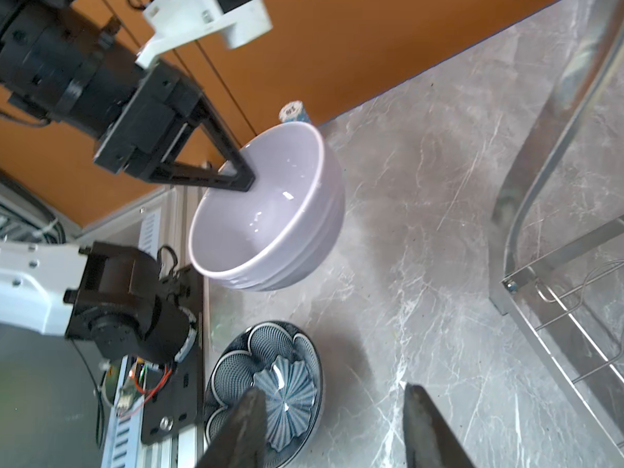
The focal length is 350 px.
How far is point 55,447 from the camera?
44.6 cm

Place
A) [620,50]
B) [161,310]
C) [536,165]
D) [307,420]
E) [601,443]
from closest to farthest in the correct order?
[620,50], [536,165], [601,443], [307,420], [161,310]

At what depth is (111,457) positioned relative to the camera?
409mm

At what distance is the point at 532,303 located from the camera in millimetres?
313

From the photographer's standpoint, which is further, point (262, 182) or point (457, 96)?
point (457, 96)

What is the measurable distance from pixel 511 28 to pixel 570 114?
1.544ft

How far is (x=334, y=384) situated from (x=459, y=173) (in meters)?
0.27

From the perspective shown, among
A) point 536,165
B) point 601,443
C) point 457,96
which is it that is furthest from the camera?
point 457,96

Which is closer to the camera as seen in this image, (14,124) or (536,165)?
(536,165)

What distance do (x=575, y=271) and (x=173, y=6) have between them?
38.3cm

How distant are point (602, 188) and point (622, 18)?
10.37 inches

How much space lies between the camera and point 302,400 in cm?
34.0

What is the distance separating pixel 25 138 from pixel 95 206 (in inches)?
5.92

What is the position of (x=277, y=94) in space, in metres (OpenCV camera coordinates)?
(-0.057, -0.222, 0.580)

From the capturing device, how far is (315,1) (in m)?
0.49

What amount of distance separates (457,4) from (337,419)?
1.940 feet

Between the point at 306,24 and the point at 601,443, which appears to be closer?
the point at 601,443

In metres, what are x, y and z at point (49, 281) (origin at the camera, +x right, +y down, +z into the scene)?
(-0.226, 0.036, 0.322)

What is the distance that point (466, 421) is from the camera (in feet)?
0.95

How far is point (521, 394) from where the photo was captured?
28.3cm

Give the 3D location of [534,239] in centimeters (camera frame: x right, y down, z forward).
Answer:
(22.7, 0.4, 34.1)

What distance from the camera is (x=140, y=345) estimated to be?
372 mm

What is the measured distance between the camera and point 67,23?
0.615 ft
